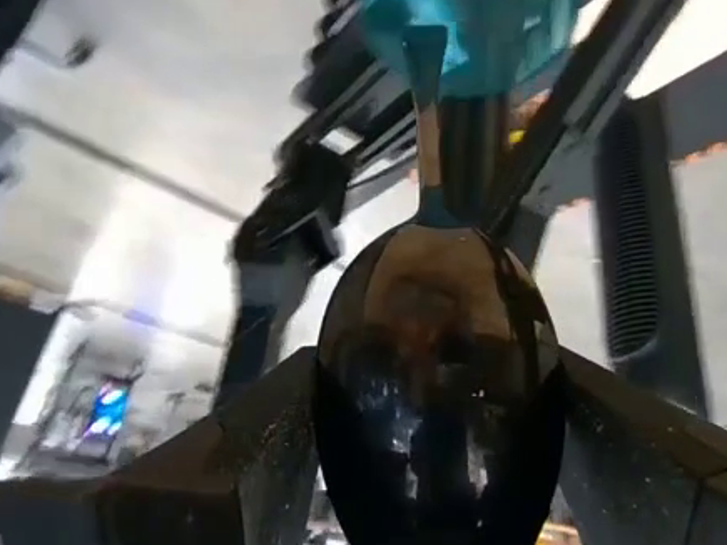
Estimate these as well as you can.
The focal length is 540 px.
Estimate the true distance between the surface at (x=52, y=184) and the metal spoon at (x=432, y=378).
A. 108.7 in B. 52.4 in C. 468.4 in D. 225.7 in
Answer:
A.
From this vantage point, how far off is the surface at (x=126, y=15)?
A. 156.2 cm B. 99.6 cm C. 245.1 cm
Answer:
A.
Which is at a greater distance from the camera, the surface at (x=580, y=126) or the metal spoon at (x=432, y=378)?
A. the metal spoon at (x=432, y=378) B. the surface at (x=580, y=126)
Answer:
B.
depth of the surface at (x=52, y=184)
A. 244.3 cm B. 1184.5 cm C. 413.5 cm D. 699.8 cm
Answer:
A.
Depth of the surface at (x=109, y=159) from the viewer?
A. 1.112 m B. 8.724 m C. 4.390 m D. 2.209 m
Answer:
D.
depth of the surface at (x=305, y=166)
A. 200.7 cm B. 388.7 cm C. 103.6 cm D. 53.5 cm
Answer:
D.
